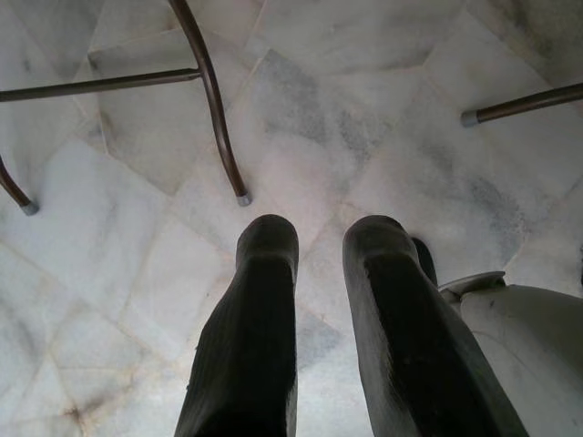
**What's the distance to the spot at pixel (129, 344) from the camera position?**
714 mm

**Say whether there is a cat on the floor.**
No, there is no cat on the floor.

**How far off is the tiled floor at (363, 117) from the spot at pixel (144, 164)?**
412 mm

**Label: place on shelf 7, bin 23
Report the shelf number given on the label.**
Shelf 7

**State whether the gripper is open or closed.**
It is open.

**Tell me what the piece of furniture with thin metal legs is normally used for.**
Furniture with thin metal legs like these, such as a chair, is normally used for sitting on.

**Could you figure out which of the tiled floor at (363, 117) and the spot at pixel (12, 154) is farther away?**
the spot at pixel (12, 154)

